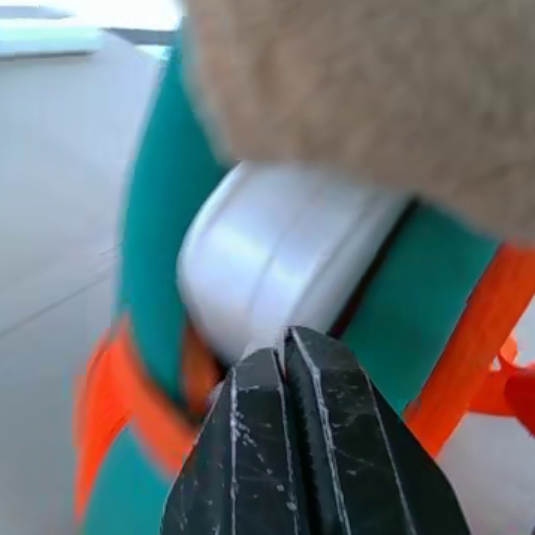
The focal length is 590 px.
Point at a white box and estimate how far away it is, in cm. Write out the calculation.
Position in the image: (277, 260)
Edges: (202, 207), (349, 298)
Span in the image = √((349 - 202)² + (298 - 207)²) = 173 px
Real span ≈ 3.1 cm
Depth = focal length × real span / span in the image = 590 × 3.1 / 173 = 10.6 cm
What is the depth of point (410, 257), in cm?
10.3
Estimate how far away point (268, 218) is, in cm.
10.0
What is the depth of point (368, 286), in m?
0.108
